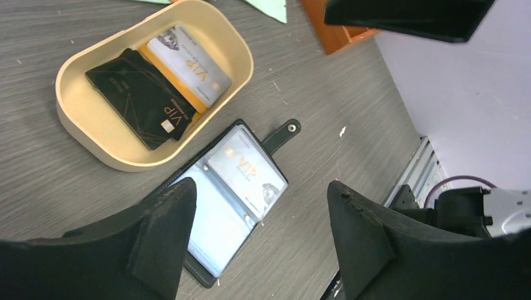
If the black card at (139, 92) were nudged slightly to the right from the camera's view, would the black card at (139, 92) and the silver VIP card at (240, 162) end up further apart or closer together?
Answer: closer together
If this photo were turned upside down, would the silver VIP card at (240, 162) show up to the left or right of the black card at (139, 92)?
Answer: left
